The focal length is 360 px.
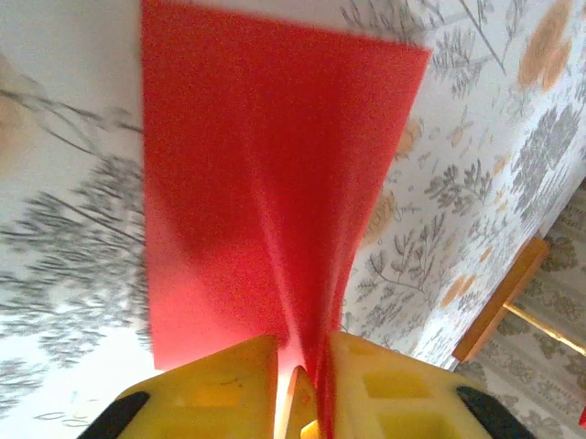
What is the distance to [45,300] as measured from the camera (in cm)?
8.0

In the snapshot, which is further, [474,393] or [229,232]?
[229,232]

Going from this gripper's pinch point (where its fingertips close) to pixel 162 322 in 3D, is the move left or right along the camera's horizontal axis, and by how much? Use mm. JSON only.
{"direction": "left", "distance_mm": 42}

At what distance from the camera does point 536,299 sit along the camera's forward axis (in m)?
0.636

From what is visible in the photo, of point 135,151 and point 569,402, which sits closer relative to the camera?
point 135,151

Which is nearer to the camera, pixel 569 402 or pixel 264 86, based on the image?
pixel 264 86

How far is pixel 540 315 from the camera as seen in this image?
630 mm

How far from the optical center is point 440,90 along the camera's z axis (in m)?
0.147

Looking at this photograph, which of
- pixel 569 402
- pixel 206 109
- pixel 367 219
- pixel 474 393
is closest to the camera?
pixel 474 393

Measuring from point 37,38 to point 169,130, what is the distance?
0.028 metres

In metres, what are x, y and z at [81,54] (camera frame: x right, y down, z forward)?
(-0.038, -0.029, 0.062)

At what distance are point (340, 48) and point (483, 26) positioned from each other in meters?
0.085

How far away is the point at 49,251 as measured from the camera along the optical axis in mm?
75

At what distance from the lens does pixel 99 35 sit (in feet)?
0.205

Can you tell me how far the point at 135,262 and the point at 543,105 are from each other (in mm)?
279

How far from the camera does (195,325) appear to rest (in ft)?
0.377

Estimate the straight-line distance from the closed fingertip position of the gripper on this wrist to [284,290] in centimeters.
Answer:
3.7

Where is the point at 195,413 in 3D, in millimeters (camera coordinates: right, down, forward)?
(-17, 32, 59)

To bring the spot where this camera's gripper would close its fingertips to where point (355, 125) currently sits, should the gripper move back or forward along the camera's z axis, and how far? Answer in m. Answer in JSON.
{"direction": "forward", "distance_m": 0.025}

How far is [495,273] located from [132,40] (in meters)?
0.482

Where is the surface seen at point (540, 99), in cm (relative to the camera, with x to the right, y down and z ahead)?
(16.3, -8.1, 23.5)

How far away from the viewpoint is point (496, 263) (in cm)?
42.1

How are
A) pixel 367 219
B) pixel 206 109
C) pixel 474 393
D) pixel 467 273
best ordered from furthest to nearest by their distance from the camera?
1. pixel 467 273
2. pixel 367 219
3. pixel 206 109
4. pixel 474 393

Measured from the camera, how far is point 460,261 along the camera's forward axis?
0.302 meters

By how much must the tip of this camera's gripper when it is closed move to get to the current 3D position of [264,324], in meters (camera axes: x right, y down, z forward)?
(-0.014, 0.005, 0.040)

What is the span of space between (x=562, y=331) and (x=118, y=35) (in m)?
0.767

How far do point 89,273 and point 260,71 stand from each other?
63 mm
